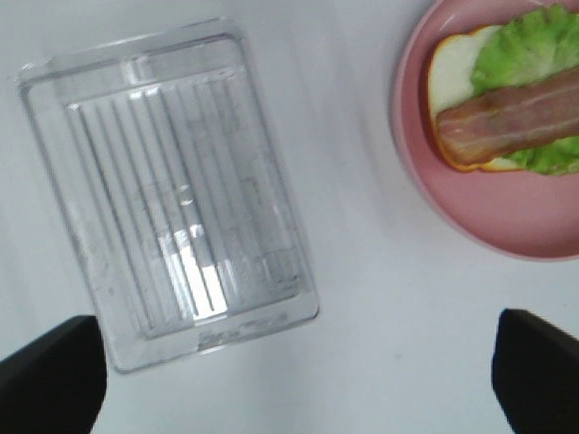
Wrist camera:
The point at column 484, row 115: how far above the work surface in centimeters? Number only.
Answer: 3.6
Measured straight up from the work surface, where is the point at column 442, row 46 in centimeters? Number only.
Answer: 2.5
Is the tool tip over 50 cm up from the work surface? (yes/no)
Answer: no
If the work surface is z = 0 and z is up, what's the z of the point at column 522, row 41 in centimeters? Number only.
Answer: 2.9
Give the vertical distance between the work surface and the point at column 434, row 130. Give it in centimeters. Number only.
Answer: 2.6
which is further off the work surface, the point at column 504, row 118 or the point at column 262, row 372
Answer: point at column 504, row 118
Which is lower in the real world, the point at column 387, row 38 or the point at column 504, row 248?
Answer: point at column 387, row 38
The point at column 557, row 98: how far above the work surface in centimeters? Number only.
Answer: 3.5
